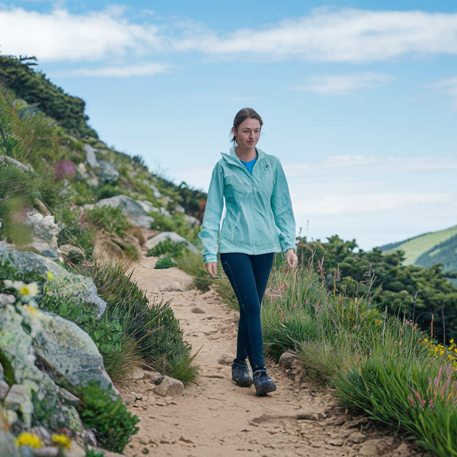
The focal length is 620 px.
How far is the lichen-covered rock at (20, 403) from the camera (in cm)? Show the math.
Edge pixels: (17, 383), (25, 427)
Actual size ≈ 25.1 cm
Size in the image = √((25 − 17)² + (427 − 383)²) = 45 px
Distance from the camera = focal length × actual size / size in the image = 620 × 25.1 / 45 = 345.8 cm
